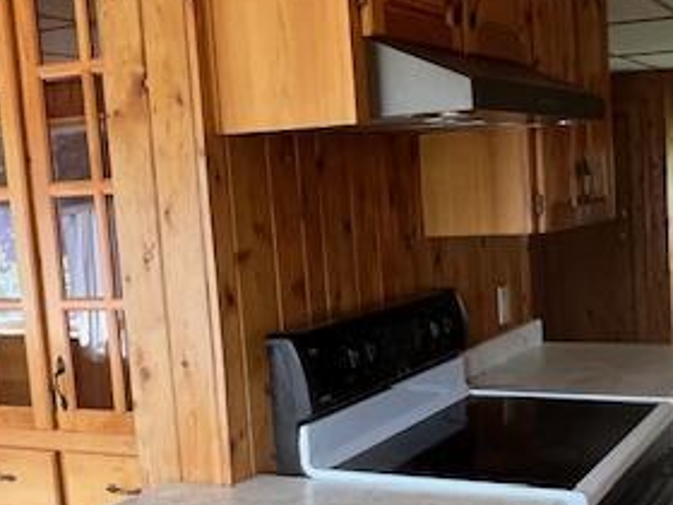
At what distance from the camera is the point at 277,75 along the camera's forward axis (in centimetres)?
184

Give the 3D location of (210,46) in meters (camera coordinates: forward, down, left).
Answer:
(1.90, -0.38, 0.23)

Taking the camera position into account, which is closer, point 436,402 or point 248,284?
point 248,284

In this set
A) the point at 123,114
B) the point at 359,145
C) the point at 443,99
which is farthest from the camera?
the point at 359,145

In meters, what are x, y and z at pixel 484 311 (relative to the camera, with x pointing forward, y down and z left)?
(2.97, 0.18, -0.46)

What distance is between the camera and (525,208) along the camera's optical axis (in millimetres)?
2446

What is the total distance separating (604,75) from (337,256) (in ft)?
4.14

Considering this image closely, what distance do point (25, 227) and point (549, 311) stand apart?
5.01 meters

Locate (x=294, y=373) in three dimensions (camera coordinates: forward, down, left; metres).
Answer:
(2.00, 0.25, 0.08)

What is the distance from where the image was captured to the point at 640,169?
6357mm

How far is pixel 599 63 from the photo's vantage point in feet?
9.77

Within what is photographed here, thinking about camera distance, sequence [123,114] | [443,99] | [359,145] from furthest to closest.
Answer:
[359,145] → [123,114] → [443,99]

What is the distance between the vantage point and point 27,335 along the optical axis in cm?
254

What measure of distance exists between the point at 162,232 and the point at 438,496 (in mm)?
741

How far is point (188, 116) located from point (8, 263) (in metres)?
0.88

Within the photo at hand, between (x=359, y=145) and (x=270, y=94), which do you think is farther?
(x=359, y=145)

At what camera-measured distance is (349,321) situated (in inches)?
85.6

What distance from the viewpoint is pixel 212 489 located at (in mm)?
1975

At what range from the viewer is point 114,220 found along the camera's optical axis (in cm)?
236

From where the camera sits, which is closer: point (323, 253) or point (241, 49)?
point (241, 49)

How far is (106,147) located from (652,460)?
1.45m

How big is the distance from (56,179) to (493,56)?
3.54 feet

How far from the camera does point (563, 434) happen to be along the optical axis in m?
2.15
